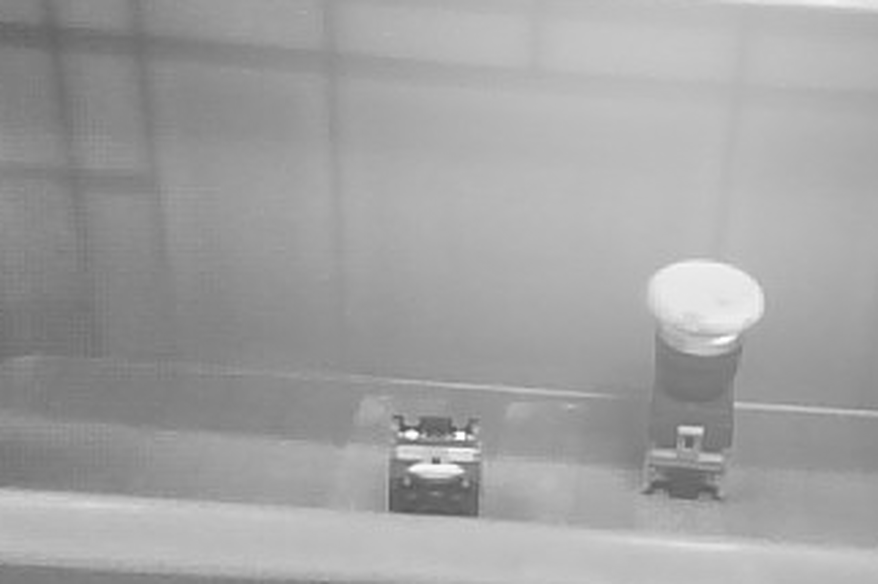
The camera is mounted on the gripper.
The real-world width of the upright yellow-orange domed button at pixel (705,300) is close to 3.7 cm.
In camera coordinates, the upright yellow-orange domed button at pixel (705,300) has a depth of 42.0 cm.
